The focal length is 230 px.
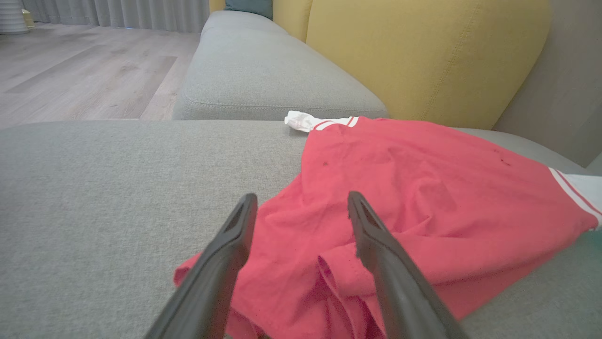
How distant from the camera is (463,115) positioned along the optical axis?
1.975ft

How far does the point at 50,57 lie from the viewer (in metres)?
1.538

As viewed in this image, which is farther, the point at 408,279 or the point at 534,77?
the point at 534,77

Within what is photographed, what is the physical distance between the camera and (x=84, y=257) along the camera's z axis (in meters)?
0.150

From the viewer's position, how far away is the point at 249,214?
92 mm

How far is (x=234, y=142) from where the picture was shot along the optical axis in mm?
291

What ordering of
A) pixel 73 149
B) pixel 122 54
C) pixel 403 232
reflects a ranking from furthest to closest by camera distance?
pixel 122 54
pixel 73 149
pixel 403 232

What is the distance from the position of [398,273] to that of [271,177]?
0.608 feet

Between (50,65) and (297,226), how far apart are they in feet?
7.279

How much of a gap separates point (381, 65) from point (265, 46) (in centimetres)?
42.7

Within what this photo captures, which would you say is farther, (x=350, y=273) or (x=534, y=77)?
(x=534, y=77)

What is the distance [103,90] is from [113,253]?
152.5 centimetres

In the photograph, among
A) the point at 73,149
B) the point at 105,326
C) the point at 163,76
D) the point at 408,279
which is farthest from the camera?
the point at 163,76

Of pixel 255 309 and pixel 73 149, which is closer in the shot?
pixel 255 309

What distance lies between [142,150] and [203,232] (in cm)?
14.7

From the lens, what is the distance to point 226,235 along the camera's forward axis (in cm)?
8.0

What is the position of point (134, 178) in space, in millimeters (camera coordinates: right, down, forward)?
(-158, -1, 216)

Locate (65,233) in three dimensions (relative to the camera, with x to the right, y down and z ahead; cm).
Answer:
(-17.4, 4.0, 16.2)

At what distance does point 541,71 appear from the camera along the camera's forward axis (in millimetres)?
572

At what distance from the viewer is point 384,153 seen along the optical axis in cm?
25.1

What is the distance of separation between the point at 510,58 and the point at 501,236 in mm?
576

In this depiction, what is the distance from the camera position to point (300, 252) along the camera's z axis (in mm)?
155

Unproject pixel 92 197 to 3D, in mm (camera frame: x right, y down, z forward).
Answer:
(-179, 15, 191)
